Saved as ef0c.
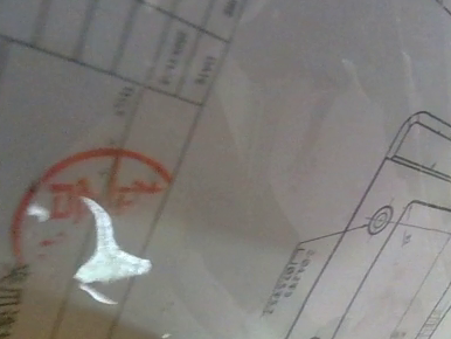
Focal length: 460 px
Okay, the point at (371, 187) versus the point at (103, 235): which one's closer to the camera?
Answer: The point at (103, 235)
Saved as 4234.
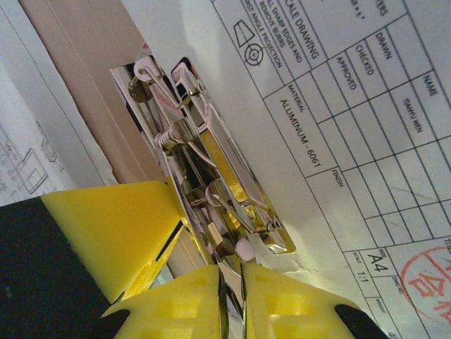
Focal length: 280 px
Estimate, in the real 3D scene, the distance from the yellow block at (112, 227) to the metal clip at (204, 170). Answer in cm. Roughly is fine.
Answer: About 3 cm
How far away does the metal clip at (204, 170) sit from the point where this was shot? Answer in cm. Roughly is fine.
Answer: About 9 cm
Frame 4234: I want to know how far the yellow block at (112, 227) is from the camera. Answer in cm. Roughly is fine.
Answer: About 8 cm
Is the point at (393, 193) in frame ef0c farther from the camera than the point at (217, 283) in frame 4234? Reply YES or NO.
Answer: YES
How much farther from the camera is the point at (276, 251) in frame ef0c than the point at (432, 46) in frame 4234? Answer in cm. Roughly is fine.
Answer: 4 cm
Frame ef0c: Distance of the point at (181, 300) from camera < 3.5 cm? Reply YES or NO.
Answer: NO
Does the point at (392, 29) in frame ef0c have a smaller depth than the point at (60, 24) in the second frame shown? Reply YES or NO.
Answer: YES
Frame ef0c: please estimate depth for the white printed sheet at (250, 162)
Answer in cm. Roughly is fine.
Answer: About 8 cm
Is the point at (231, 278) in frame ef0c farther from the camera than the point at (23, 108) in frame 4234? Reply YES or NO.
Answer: NO
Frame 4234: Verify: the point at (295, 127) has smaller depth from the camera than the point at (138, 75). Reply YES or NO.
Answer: YES
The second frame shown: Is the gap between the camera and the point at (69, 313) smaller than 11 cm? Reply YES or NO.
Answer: YES
